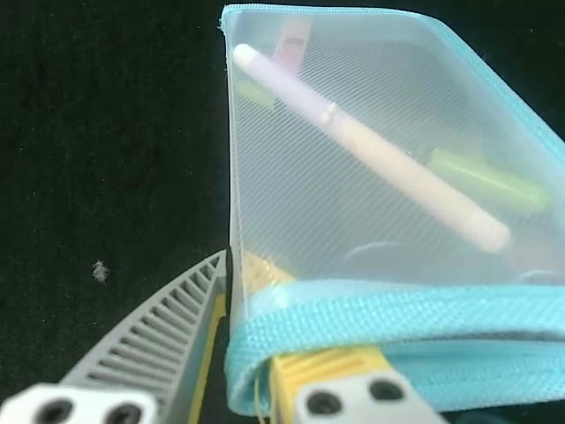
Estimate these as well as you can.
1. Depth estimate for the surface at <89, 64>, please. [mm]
248 millimeters.
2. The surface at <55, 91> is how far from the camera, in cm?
24.6 centimeters.
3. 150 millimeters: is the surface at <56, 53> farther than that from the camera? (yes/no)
Yes.
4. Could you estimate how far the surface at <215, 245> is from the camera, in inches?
9.9 inches.
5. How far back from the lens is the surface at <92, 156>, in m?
0.245 meters.
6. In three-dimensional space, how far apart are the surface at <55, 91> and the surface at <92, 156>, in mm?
46 millimeters.
